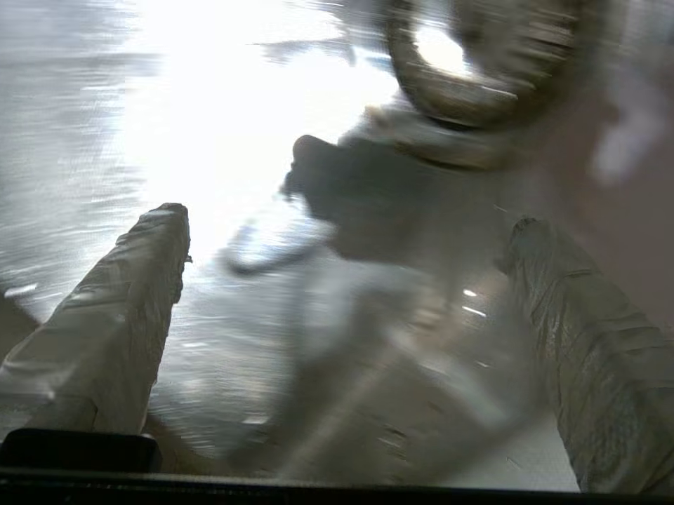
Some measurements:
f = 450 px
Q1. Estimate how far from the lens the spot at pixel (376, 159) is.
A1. The camera is 22.2 cm from the spot at pixel (376, 159).

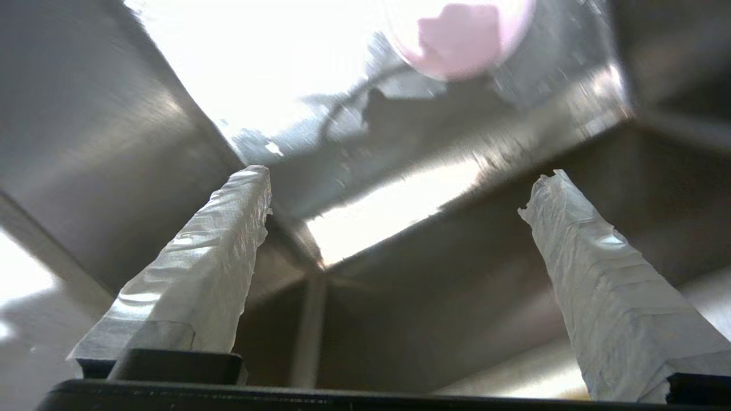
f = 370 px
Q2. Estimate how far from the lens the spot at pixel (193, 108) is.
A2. The camera is 35.9 cm from the spot at pixel (193, 108).

